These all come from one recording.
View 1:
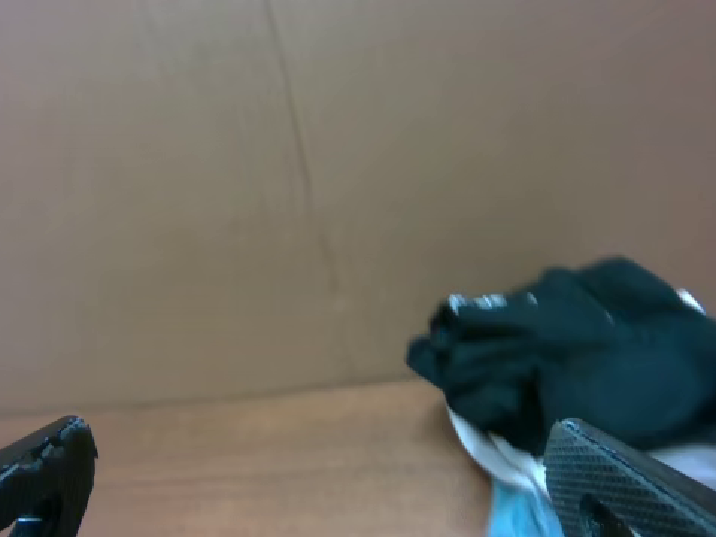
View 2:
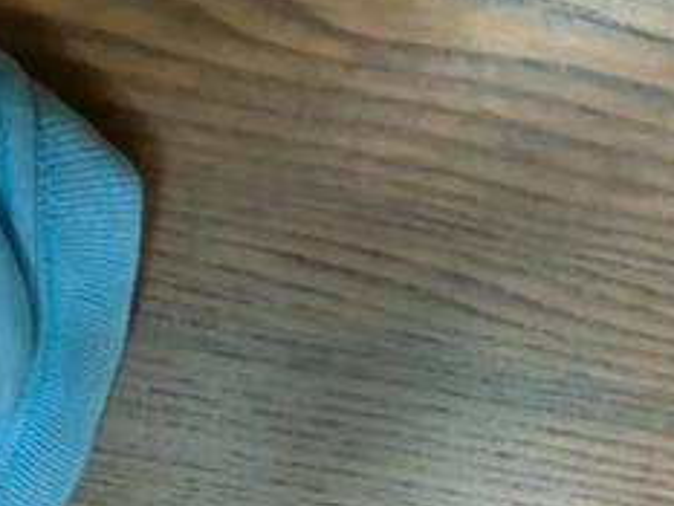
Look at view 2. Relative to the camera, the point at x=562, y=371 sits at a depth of 0.186 metres.
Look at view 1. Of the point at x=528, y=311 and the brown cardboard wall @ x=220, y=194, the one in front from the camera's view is the point at x=528, y=311.
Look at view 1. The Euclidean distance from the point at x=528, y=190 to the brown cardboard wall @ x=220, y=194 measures 0.354 metres.
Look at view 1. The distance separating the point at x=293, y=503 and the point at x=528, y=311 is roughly 0.287 metres.
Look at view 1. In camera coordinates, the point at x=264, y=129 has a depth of 0.537 metres.
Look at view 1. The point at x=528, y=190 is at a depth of 0.549 metres.
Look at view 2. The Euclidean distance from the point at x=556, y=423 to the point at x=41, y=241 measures 0.105 metres.
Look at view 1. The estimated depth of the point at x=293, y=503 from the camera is 0.468 metres.
